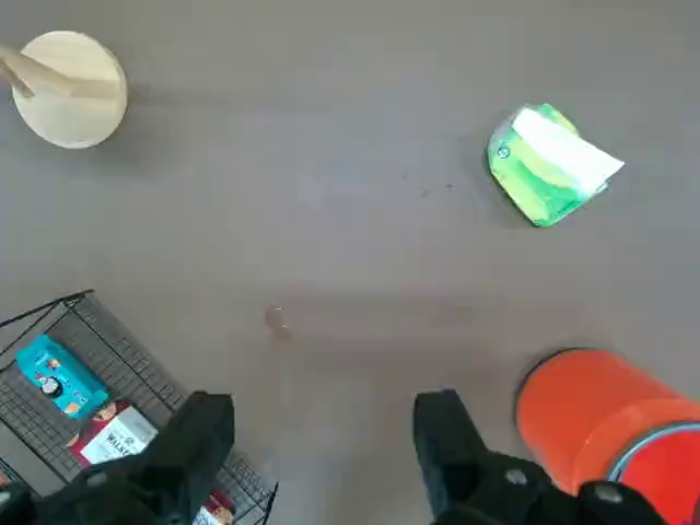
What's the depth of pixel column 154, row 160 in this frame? 57.8 cm
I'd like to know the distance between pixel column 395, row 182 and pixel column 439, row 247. 10.8 cm
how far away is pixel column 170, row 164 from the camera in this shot 57.9 cm
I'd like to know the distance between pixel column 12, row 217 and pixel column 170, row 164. 24.0 cm
